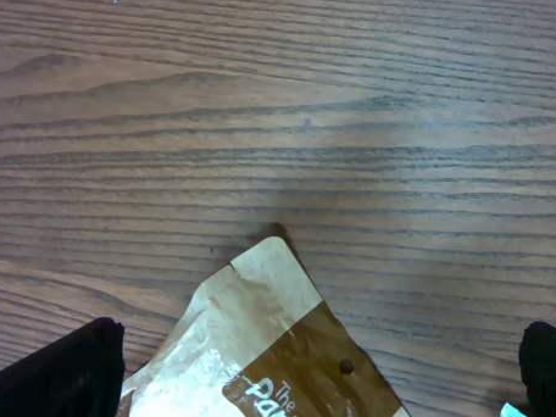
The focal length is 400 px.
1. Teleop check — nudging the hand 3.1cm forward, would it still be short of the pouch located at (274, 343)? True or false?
True
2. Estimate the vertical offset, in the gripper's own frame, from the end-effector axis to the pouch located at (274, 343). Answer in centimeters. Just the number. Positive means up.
-7.2
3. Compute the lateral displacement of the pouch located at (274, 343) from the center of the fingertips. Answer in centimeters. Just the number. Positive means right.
-2.7
